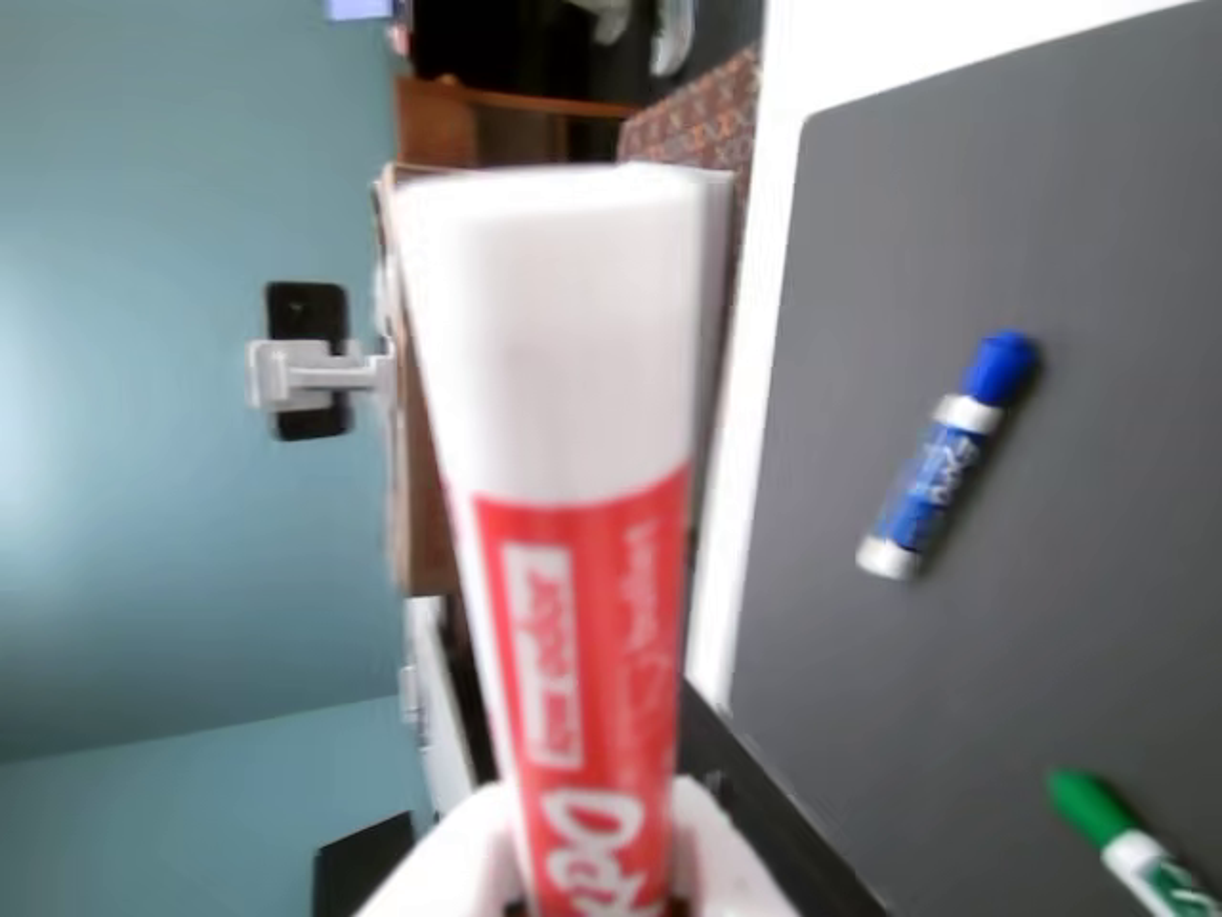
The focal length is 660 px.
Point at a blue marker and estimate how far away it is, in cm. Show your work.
Location: (892, 549)
Opposite edges: (877, 575), (1016, 333)
Apparent span = sqrt((1016 - 877)^2 + (575 - 333)^2) = 279 px
Real span ≈ 12.7 cm
Depth = focal length * real span / apparent span = 660 * 12.7 / 279 = 30.0 cm
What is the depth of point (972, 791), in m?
0.30
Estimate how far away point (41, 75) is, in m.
2.06
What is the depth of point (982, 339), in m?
0.28
